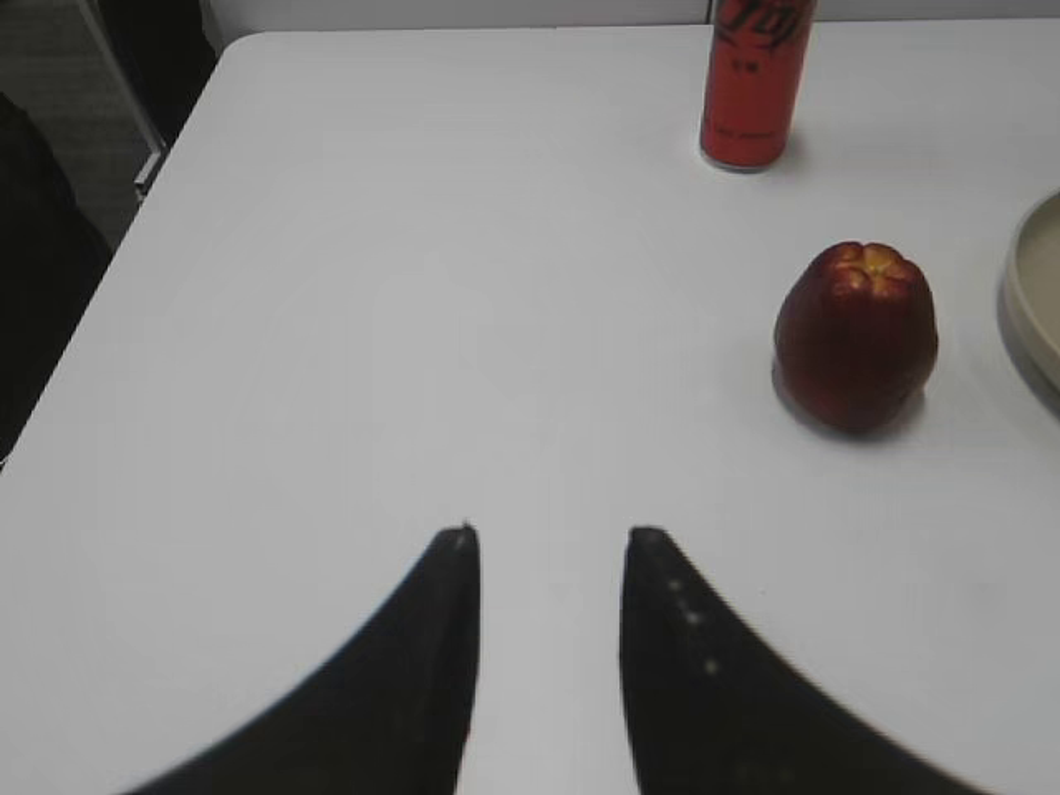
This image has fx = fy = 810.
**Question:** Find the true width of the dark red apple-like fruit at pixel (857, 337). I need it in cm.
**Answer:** Something like 7 centimetres.

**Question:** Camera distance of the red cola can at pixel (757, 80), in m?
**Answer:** I'd estimate 0.47 metres.

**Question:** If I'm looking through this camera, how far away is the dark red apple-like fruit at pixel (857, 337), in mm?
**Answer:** It's 344 millimetres away.

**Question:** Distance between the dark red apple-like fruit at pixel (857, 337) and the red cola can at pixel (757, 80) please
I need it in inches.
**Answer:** Just about 8 inches.

